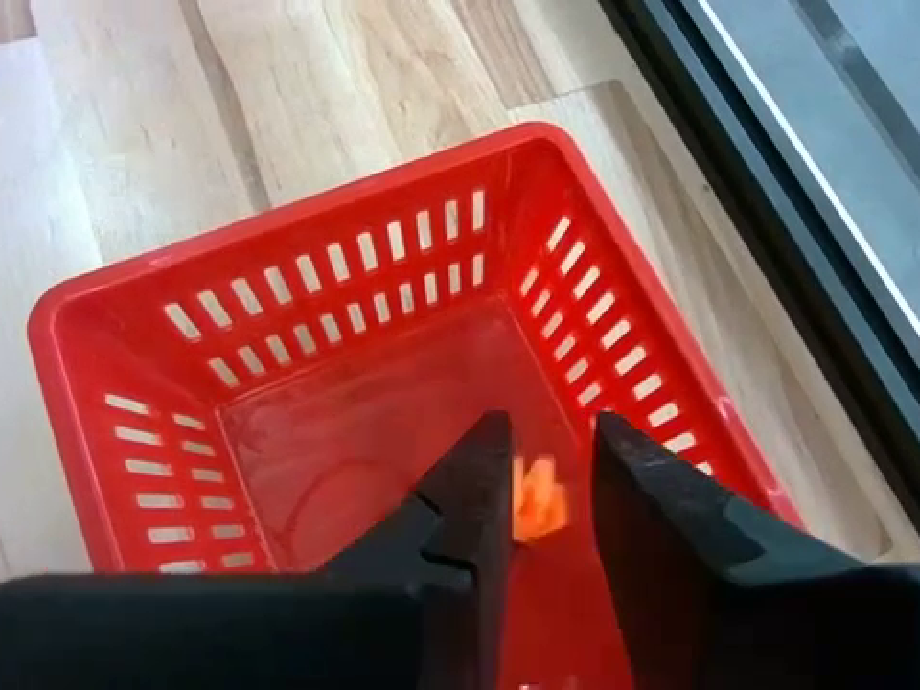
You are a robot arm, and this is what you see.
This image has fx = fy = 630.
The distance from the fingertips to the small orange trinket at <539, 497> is 0.058 meters.
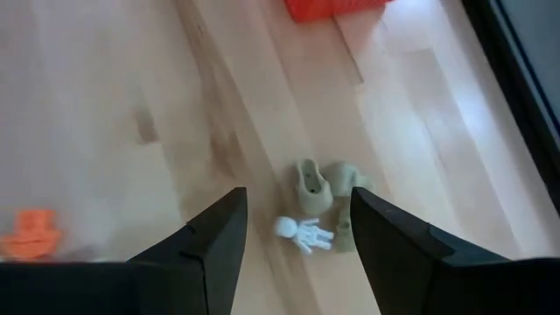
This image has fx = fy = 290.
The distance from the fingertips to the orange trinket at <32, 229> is 0.132 meters.
